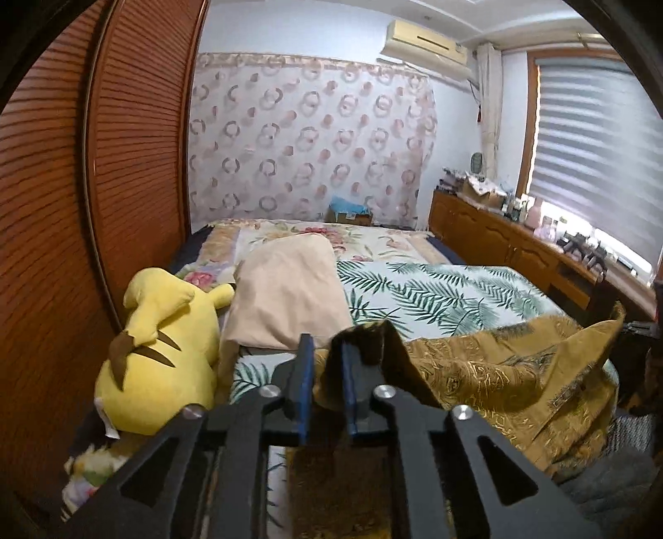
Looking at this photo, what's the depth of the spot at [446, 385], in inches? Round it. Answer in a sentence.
The depth of the spot at [446, 385] is 7 in.
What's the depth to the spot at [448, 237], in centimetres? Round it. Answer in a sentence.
The spot at [448, 237] is at a depth of 217 cm.
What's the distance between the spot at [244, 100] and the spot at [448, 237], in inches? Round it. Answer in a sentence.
The distance of the spot at [244, 100] from the spot at [448, 237] is about 86 in.
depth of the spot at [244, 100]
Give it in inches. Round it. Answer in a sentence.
The distance between the lens and the spot at [244, 100] is 65 in.
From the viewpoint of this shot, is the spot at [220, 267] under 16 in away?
No
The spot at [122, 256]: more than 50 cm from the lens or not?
Yes
